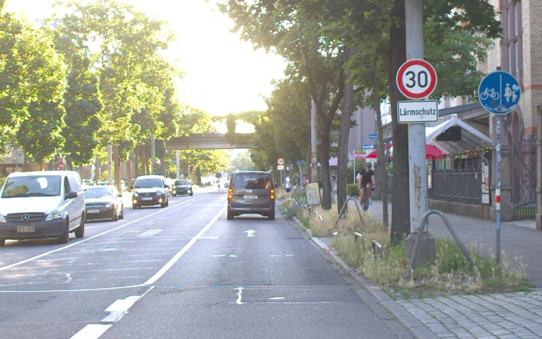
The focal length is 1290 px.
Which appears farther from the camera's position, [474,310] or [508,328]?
[474,310]

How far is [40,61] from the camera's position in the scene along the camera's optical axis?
4876cm

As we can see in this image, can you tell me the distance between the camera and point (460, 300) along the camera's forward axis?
49.6 feet

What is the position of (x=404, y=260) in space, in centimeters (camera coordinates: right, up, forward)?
(203, -138, 1971)

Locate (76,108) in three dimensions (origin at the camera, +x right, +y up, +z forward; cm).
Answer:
(-878, 272, 5826)

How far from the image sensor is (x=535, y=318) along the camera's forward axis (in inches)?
510

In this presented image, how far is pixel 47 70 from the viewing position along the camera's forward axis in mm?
48220

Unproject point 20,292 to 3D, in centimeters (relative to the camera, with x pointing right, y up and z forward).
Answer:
(-339, -165, 1742)

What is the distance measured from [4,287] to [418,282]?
227 inches

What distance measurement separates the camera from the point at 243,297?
16448 mm

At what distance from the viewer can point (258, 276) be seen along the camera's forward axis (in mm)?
19979

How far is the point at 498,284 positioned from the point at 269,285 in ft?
10.6

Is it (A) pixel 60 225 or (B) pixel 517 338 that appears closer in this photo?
(B) pixel 517 338

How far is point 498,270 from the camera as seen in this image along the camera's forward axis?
59.3 ft

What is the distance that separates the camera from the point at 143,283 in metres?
18.5

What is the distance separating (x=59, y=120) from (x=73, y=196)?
24.5 meters

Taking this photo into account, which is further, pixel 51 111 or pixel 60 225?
pixel 51 111

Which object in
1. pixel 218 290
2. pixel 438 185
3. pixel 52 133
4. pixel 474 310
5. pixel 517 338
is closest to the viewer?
pixel 517 338

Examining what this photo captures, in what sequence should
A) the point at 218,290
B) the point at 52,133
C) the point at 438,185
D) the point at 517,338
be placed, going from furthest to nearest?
1. the point at 52,133
2. the point at 438,185
3. the point at 218,290
4. the point at 517,338

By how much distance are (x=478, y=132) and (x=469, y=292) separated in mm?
42410

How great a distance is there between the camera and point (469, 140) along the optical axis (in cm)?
6052

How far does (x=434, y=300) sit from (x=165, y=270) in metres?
7.05

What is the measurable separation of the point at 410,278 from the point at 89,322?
5.62m
